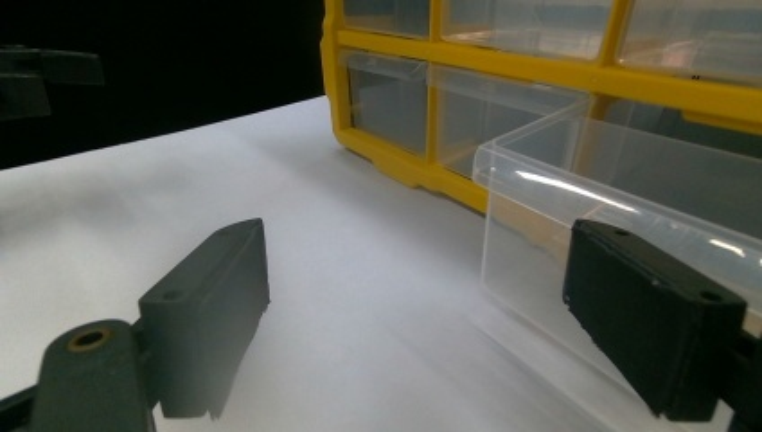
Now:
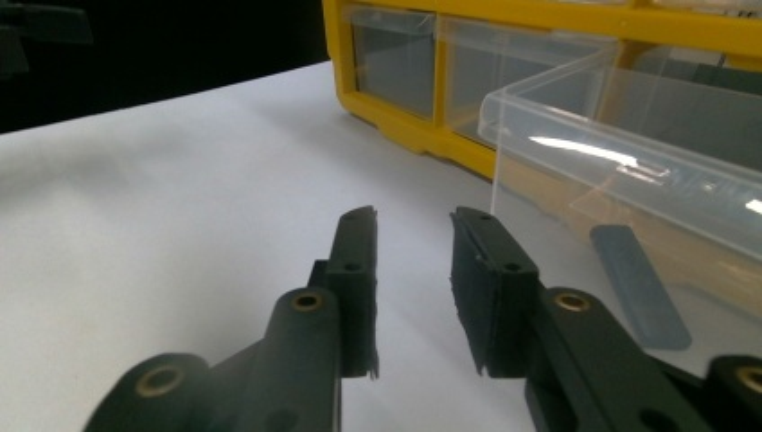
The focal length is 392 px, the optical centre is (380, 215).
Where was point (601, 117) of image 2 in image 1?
[579, 160]
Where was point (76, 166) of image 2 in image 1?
[81, 201]
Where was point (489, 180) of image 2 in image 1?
[480, 214]
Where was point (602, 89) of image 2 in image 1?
[579, 134]
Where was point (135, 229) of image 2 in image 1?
[144, 263]
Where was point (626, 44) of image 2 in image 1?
[597, 96]
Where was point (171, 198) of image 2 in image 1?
[177, 233]
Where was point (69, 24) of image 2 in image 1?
[82, 69]
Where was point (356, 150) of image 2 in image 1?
[353, 184]
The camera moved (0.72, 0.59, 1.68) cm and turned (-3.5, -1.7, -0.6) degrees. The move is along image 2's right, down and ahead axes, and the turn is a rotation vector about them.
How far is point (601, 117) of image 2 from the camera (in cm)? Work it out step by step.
In image 1: (579, 160)
Lens distortion: small
With the camera's turn undone = (579, 160) rotated by (3.5, 1.7, 0.6) degrees = (597, 136)
Parallax in y = 136 - 117 = 19 px
Pixels from centre = 136 - 215 = -79 px
Depth = (focal length · move down - pixels from centre · move ahead) / parallax = (392 · 0.59 - (-79) · 1.68) / 19 = (231.28 - (-132.72)) / 19 = 364 / 19 = 19.2 cm
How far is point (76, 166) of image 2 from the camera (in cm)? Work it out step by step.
In image 1: (81, 201)
Lens distortion: small
With the camera's turn undone = (81, 201) rotated by (3.5, 1.7, 0.6) degrees = (98, 174)
Parallax in x = 98 - 76 = 22 px
Pixels from centre = 98 - 380 = -282 px
Depth = (focal length · move right - pixels from centre · move ahead) / parallax = (392 · 0.72 - (-282) · 1.68) / 22 = (282.24 - (-473.76)) / 22 = 756 / 22 = 34.4 cm
